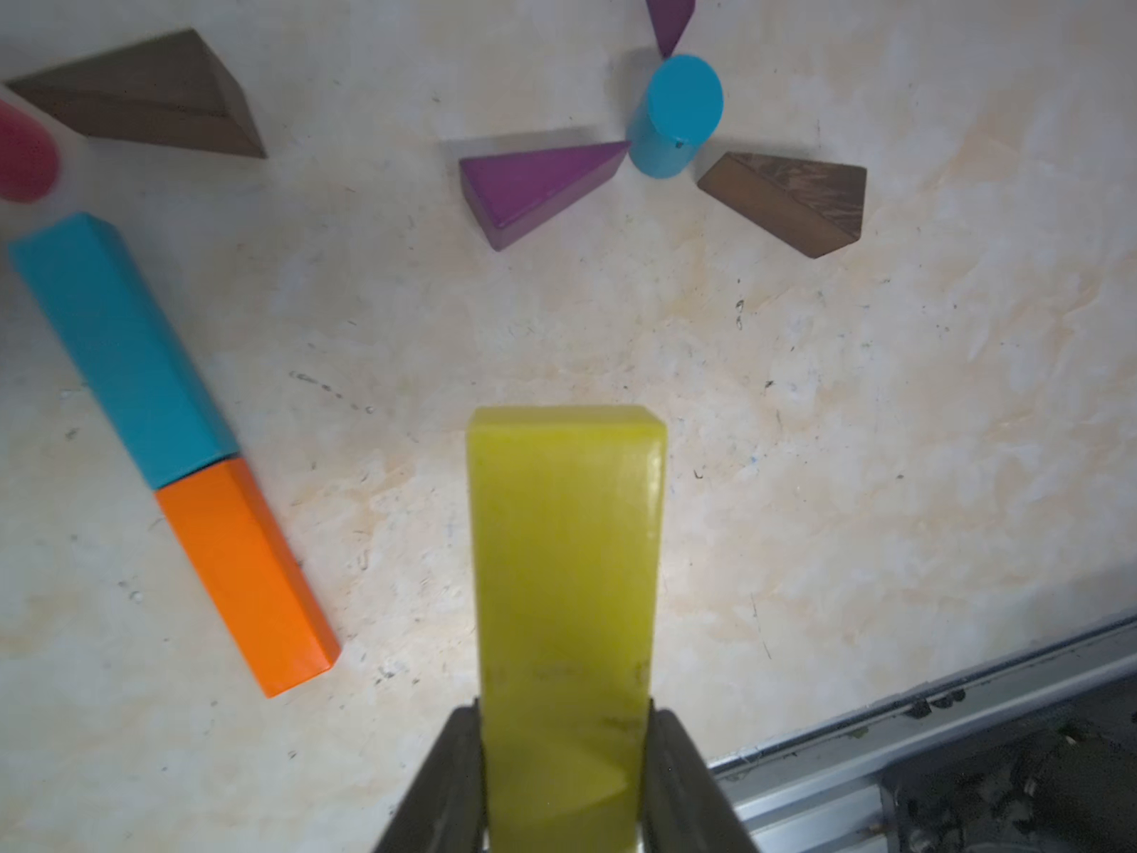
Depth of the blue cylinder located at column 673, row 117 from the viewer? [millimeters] Somewhere near 174mm.
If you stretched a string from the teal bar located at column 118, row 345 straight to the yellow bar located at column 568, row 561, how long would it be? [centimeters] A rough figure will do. Looks like 19cm.
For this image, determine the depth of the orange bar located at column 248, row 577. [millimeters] The camera is 187mm from the orange bar located at column 248, row 577.
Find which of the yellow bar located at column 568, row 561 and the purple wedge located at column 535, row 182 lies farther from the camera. The purple wedge, by depth.
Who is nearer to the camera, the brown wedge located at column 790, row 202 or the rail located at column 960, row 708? Looks like the brown wedge.
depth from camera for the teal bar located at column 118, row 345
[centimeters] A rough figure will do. The depth is 17cm.
